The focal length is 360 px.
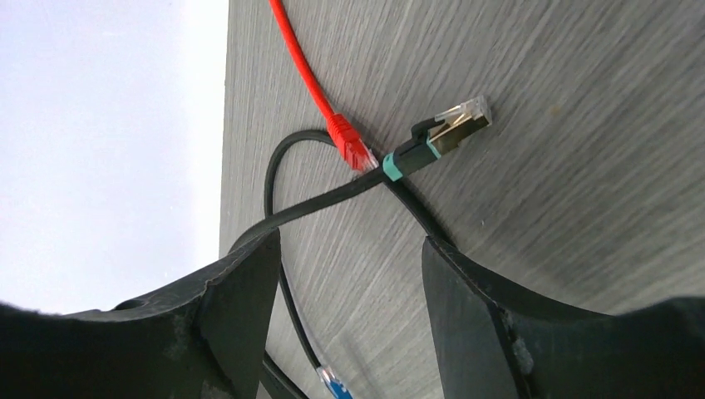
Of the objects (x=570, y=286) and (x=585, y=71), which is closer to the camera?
(x=585, y=71)

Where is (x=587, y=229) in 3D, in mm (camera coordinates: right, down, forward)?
(75, 9, 114)

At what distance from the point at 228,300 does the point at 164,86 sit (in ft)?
0.84

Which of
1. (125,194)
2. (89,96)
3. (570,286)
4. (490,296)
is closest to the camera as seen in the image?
(490,296)

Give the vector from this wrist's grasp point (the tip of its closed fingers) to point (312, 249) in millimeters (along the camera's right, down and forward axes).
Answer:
(-28, 19, 114)

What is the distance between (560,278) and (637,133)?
5.4 centimetres

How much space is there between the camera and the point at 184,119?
12.44 inches

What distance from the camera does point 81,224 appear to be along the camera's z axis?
331 mm

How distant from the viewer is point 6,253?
0.31 metres

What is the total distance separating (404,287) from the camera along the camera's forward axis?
0.638 feet

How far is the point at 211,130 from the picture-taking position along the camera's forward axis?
0.33 meters

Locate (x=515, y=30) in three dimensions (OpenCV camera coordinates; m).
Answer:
(0.050, -0.053, 0.112)

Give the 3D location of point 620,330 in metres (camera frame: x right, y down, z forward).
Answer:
(0.031, 0.015, 0.041)

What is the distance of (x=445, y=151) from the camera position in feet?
0.41

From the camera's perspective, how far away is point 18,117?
238 mm

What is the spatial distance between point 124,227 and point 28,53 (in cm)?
19.5

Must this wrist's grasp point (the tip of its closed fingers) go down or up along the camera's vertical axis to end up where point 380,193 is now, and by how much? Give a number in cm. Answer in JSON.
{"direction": "up", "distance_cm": 2.1}

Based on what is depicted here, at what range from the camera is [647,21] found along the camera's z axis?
8.8cm

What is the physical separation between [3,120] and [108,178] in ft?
0.28

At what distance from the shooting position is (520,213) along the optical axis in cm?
13.0

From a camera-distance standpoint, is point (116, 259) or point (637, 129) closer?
point (637, 129)

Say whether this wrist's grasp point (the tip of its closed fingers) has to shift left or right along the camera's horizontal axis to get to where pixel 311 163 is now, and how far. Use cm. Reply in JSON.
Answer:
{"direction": "left", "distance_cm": 2.4}

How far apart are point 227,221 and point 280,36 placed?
243 millimetres

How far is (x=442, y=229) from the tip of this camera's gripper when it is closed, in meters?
0.04

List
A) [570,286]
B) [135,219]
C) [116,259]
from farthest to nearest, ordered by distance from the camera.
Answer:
[116,259] > [135,219] > [570,286]

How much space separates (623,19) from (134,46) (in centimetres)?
28.0

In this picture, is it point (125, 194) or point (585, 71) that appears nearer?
point (585, 71)
